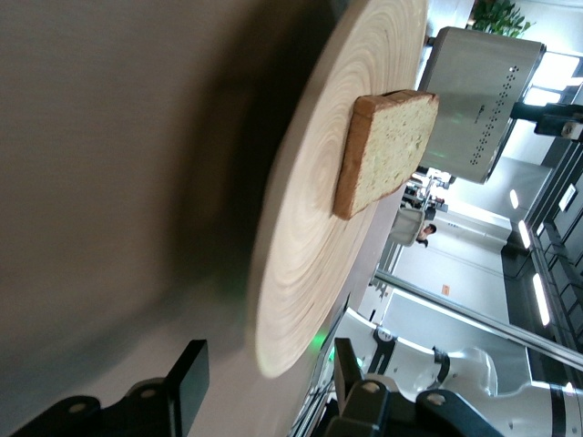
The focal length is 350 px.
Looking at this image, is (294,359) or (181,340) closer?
(181,340)

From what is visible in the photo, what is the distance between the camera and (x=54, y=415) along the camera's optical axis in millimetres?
102

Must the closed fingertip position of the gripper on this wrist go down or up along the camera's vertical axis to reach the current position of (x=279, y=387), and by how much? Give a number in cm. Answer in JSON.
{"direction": "down", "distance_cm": 18.7}

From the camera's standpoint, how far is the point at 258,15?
0.166 m

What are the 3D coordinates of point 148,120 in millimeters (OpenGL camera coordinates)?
(-54, 38, -130)

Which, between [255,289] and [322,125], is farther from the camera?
[322,125]

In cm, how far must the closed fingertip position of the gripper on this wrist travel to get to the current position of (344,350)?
3.8

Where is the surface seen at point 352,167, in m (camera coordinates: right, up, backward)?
(0.040, 0.038, -0.243)

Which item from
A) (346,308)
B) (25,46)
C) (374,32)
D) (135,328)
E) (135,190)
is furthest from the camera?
(346,308)

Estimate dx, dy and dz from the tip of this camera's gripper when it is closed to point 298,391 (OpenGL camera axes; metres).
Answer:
(0.019, -0.293, -0.575)

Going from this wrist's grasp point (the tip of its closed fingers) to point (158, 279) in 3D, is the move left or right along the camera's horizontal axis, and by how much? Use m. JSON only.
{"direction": "left", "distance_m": 0.055}

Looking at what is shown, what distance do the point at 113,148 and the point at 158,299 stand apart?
8.3cm

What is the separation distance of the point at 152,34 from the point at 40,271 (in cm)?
8.6

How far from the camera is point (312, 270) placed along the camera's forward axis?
284 mm

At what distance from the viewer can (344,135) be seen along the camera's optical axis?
0.762 feet

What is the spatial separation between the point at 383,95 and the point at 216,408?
0.964 feet

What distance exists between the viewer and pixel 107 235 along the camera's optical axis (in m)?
0.132

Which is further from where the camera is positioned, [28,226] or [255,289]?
[255,289]

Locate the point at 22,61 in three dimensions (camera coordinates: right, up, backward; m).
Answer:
(-0.068, 0.040, -0.088)

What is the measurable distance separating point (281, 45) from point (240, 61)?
0.038 meters

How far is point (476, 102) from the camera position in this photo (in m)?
0.551

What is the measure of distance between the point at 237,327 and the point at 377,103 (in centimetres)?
20.0

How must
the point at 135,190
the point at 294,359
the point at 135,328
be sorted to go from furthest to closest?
the point at 294,359, the point at 135,328, the point at 135,190

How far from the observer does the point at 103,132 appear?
4.52 inches

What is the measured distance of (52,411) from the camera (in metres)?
0.104

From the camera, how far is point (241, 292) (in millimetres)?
268

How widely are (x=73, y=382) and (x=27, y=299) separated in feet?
0.169
